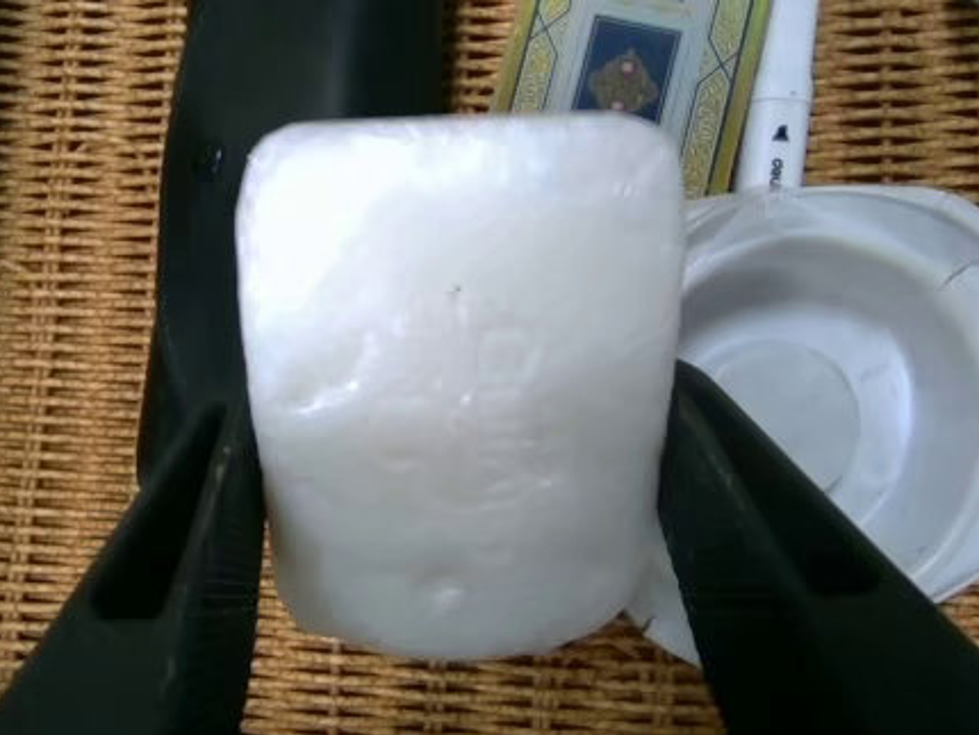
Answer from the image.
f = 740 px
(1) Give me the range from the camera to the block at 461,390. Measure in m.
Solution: 0.098 m
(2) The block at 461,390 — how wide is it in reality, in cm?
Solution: 6.0 cm
